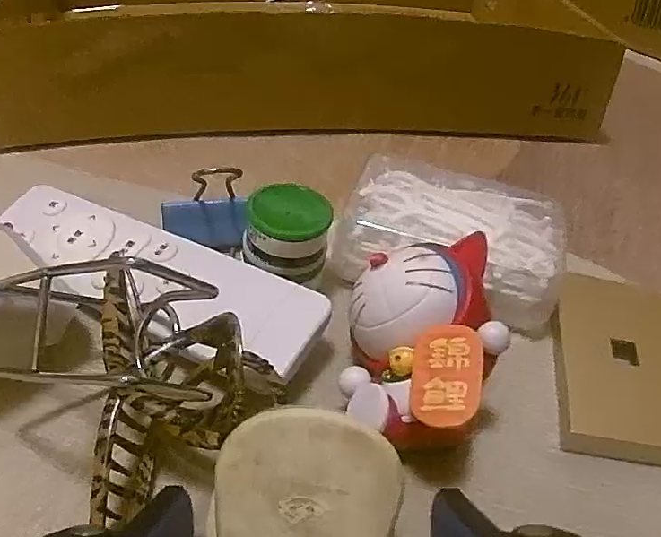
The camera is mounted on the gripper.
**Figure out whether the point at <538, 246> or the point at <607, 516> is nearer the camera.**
The point at <607, 516>.

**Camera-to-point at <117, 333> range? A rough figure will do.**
About 19 cm.

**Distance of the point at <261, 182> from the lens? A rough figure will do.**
About 30 cm.

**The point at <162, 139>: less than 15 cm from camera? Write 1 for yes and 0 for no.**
0

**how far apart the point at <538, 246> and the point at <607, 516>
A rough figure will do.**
About 11 cm.

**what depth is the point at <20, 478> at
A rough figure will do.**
About 18 cm.

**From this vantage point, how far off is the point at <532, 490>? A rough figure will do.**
About 19 cm.

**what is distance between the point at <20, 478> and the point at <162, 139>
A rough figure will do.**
About 20 cm.

